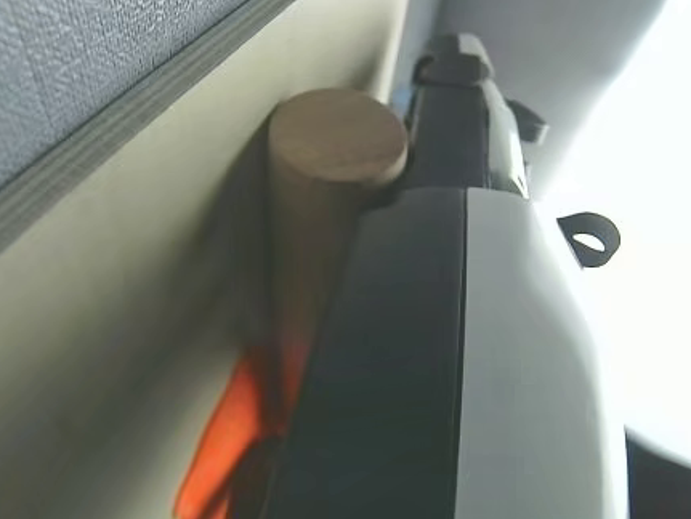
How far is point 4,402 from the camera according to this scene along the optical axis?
0.06 metres

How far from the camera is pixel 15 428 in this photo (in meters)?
0.07

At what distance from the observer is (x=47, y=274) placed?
2.35 inches

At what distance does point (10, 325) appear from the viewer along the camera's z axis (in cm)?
5.8

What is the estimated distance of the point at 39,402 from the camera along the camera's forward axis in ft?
0.22

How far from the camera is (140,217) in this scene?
0.07 metres

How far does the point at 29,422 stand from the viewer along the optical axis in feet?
0.22
